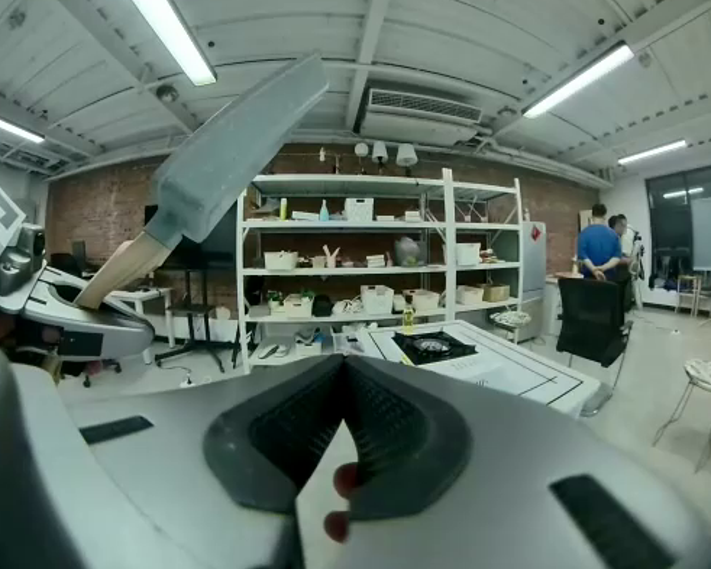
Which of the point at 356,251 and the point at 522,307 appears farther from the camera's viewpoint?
the point at 356,251

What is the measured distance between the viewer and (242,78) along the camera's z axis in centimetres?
140.7

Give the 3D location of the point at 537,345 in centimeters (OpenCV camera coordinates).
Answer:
(231.0, 84.1, 235.8)

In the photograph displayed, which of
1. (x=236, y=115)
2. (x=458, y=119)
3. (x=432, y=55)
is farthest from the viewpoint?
(x=458, y=119)

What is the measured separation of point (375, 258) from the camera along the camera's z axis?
2028mm

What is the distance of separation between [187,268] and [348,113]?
251.5 cm

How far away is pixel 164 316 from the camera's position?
90.43 inches

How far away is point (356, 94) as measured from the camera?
162.8 centimetres

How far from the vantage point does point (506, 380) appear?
23.50 inches

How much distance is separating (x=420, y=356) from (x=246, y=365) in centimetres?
185.2

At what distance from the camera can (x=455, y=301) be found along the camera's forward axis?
6.962 ft

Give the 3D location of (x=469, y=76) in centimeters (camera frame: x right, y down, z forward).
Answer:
(118.0, -198.7, 143.5)

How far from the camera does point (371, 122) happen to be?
196.2 cm

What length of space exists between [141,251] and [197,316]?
288.1 cm

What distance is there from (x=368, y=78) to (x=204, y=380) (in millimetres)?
3379

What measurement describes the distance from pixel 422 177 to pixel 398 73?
1.387m

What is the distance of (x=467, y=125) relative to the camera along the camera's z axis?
77.76 inches

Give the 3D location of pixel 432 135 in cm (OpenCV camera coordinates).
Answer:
(94.8, -174.4, 217.1)

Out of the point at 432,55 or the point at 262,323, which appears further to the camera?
the point at 262,323

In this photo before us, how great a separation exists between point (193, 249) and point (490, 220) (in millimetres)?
3845

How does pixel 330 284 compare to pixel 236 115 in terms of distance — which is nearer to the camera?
pixel 236 115

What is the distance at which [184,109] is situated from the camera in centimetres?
161.0

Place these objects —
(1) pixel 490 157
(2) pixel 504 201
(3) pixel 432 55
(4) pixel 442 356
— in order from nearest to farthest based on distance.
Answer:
(4) pixel 442 356, (3) pixel 432 55, (1) pixel 490 157, (2) pixel 504 201
